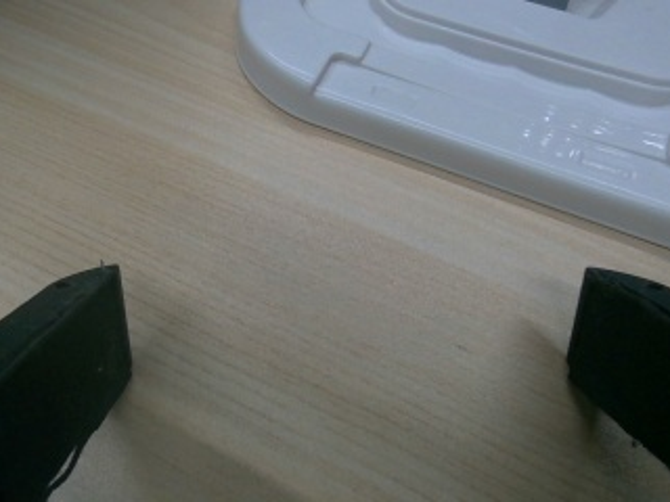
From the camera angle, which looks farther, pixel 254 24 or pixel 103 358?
pixel 254 24

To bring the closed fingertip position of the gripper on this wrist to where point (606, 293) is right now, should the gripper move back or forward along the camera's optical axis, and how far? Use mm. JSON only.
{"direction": "back", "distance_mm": 35}

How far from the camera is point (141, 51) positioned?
0.453 feet

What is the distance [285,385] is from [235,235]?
3.9 cm

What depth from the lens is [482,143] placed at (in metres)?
0.115

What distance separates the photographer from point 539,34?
0.130 m

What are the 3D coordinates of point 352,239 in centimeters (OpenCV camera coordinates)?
(0.4, -0.3, 11.2)

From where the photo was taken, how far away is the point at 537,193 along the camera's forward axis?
0.390 feet

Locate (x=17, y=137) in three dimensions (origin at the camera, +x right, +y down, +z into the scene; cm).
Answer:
(-8.9, -3.2, 12.1)

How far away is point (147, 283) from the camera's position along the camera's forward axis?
104mm

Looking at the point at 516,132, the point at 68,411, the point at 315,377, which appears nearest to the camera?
the point at 68,411

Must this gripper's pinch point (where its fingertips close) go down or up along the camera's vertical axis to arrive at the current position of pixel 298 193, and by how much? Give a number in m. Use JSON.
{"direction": "up", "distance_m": 0.021}

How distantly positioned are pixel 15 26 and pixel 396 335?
0.155 m

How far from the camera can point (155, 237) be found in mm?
110

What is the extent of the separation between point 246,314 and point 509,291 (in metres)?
0.061

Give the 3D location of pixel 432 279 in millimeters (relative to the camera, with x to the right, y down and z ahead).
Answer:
(23, 7, 108)

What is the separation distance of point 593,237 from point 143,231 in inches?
4.39

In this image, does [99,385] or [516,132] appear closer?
[99,385]

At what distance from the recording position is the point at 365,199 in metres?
0.117

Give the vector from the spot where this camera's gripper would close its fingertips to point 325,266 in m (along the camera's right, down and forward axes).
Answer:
(-0.004, -0.003, -0.004)

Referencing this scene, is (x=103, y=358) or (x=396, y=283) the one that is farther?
(x=396, y=283)

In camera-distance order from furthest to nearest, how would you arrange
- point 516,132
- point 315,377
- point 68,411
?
point 516,132
point 315,377
point 68,411

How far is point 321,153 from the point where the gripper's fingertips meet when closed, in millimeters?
35

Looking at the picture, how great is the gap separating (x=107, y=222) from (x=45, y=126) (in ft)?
0.131

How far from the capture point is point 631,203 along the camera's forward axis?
0.363 feet

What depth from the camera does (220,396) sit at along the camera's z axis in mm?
94
